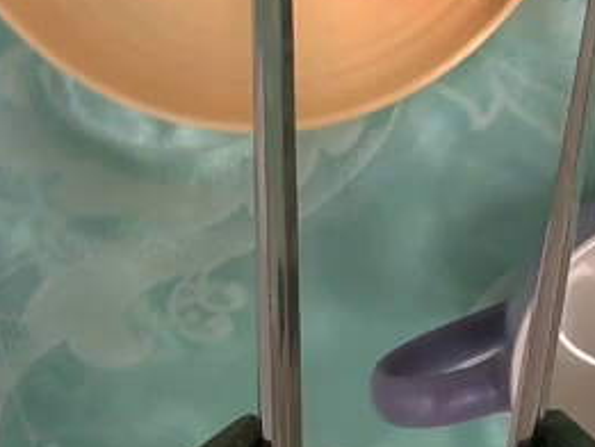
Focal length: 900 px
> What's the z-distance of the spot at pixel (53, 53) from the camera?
About 29.1 cm from the camera.
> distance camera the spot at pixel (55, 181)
That's 31.5 cm.
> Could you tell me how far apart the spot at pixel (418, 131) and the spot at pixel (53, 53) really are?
Looks like 11.3 cm.
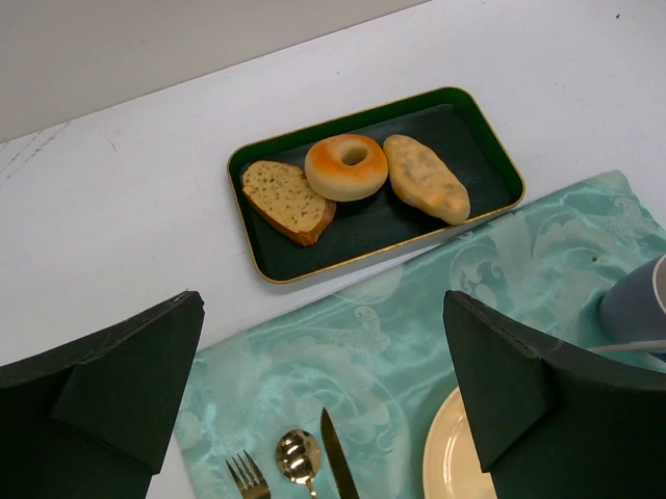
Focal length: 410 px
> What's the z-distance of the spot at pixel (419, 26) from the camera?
About 58.0 cm from the camera.
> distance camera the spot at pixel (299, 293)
That's 43.8 cm.
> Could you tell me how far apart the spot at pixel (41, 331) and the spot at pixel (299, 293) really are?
Looks like 28.0 cm.
